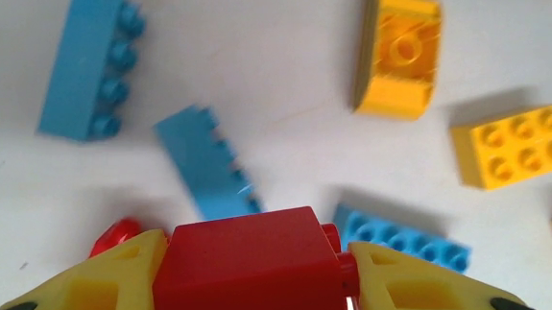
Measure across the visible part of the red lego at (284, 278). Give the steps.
True size ≈ 4.0 cm
Opposite edges: (156, 278), (357, 278)
Size in pixels = 357 - 156 = 201 px
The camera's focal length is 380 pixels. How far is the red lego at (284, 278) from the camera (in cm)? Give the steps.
Depth = focal length · true size / size in pixels = 380 · 4.0 / 201 = 7.6 cm
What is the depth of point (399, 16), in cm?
17.5
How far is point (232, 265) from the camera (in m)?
0.08
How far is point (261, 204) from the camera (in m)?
0.18
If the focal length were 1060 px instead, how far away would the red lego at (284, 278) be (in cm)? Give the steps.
Depth = focal length · true size / size in pixels = 1060 · 4.0 / 201 = 21.1 cm
